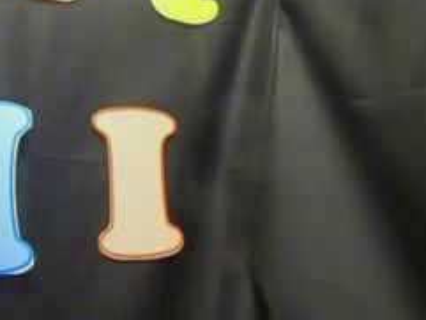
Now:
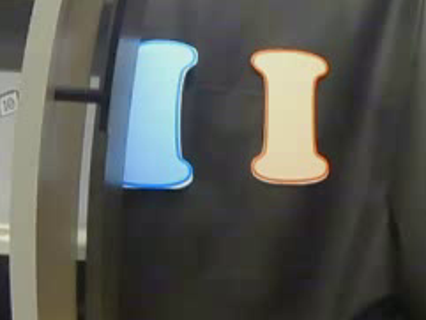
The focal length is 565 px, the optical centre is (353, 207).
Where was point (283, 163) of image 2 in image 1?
[133, 236]
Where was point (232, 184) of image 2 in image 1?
[78, 264]
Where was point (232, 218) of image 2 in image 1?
[82, 301]
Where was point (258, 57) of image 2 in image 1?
[100, 117]
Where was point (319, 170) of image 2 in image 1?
[173, 241]
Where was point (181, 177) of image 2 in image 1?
[21, 260]
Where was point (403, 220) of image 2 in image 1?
[267, 286]
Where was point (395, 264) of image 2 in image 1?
out of view
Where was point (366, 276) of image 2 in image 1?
out of view
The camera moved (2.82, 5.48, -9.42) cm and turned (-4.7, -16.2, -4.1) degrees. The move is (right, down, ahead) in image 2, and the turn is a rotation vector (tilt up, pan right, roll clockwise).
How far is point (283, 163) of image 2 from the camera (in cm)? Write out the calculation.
Same point in image 1: (133, 236)
Lens distortion: too large to triangulate
Estimated depth ≈ 115.4 cm
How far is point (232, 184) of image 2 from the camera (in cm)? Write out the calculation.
Same point in image 1: (78, 264)
Lens distortion: too large to triangulate
Estimated depth ≈ 109.6 cm
